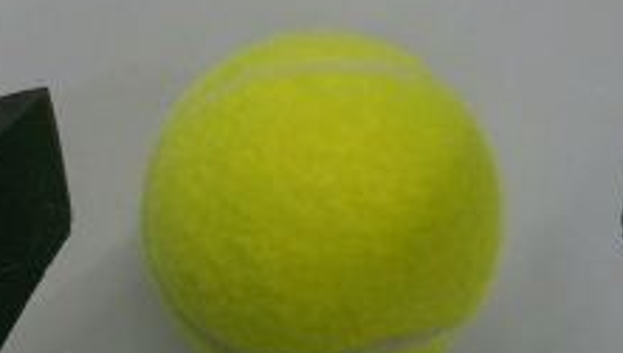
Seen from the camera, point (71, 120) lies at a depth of 14.6cm.
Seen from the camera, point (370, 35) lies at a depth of 16.2cm.
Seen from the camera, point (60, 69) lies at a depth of 14.9cm.
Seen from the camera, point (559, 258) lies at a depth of 15.4cm.
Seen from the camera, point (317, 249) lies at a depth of 8.5cm.
